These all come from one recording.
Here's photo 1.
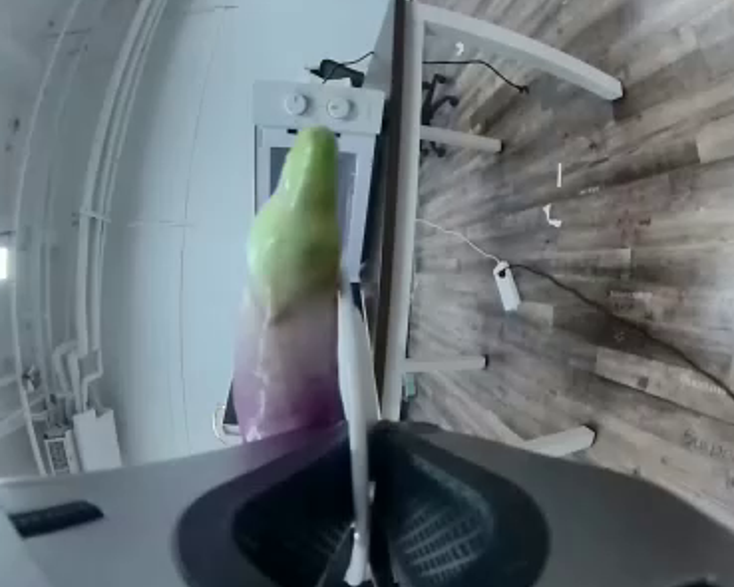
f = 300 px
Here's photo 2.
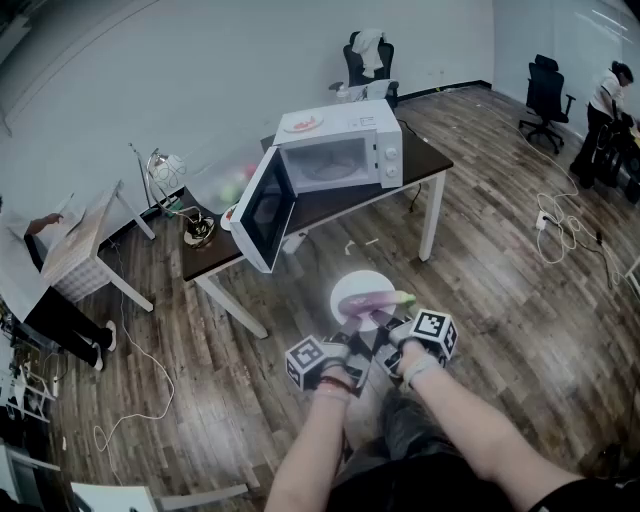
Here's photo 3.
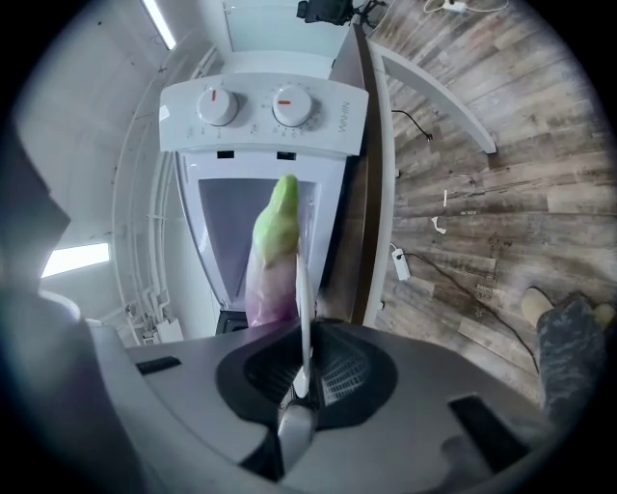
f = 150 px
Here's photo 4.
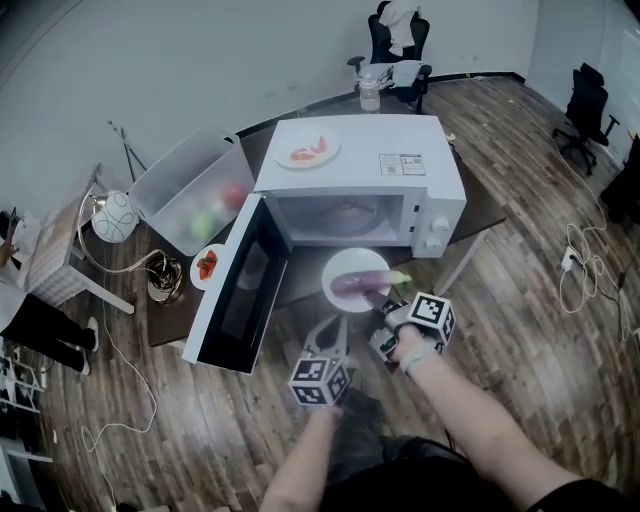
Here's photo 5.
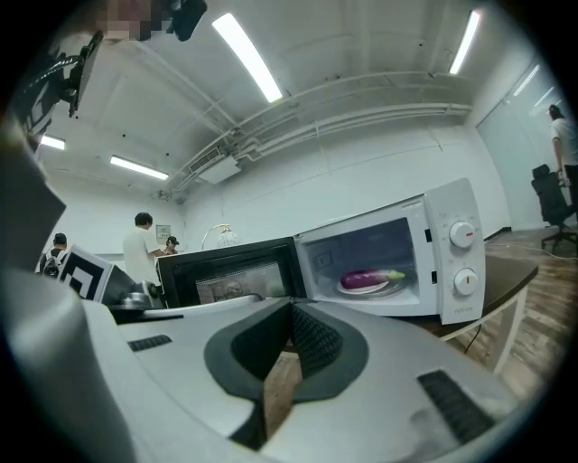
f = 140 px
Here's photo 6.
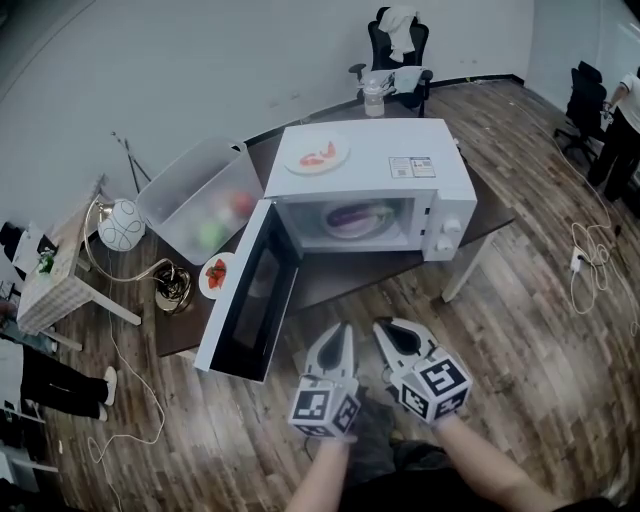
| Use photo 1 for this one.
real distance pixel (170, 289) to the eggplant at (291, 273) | 2.97 meters |
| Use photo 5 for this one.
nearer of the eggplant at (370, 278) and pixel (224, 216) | The eggplant at (370, 278) |
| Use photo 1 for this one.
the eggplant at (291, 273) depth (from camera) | 0.10 meters |
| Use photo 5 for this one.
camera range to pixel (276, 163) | 2.75 meters |
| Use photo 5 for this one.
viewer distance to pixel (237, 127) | 1.83 meters |
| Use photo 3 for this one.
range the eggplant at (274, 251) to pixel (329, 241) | 0.16 meters |
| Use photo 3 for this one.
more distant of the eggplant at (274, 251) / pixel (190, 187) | Pixel (190, 187) |
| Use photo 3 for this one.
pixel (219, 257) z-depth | 0.25 meters |
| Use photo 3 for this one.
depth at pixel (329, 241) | 0.25 meters |
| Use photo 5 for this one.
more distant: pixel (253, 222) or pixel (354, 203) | Pixel (253, 222) |
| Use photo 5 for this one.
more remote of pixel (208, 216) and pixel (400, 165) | Pixel (208, 216) |
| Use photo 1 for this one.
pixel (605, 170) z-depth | 0.75 meters |
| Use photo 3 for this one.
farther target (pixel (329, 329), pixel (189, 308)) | Pixel (189, 308) |
